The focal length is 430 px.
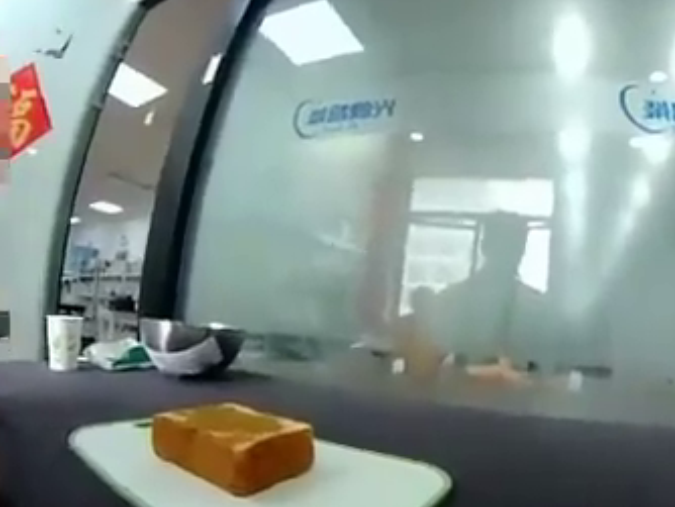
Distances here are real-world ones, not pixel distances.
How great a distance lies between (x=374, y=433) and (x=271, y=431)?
0.629 feet

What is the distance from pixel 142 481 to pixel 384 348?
0.549m

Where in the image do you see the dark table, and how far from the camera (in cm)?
(663, 499), 20.3 cm

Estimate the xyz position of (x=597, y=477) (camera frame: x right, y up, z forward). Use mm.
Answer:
(210, -189, 273)

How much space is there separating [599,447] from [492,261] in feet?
1.175

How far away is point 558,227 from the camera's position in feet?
2.029

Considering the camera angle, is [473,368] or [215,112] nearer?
[473,368]

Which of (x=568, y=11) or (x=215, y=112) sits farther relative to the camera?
(x=215, y=112)

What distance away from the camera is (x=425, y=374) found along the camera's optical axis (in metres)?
0.690

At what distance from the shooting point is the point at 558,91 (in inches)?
25.95

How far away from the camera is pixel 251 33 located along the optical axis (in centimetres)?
112.1

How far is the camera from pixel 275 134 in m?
0.963

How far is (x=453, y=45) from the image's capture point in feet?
2.573

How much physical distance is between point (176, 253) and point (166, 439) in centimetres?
81.1

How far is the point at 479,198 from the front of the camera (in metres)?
0.694

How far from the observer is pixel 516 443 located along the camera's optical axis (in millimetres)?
403

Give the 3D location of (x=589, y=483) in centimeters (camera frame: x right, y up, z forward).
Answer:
(19.2, -18.4, 26.0)

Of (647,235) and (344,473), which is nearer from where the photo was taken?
(344,473)
